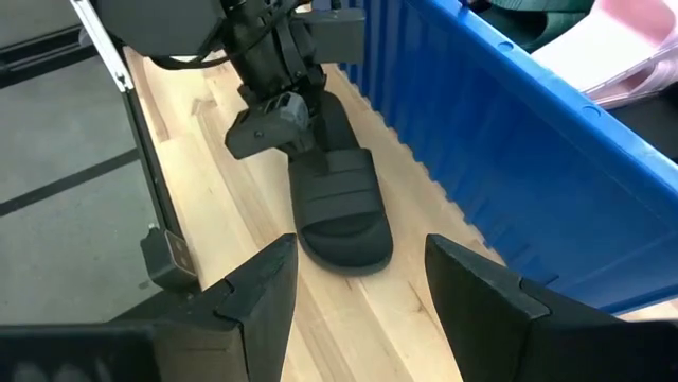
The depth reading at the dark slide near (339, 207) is 33.8 cm.
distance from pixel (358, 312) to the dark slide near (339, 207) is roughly 10.2 cm
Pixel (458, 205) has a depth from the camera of 38.0 cm.
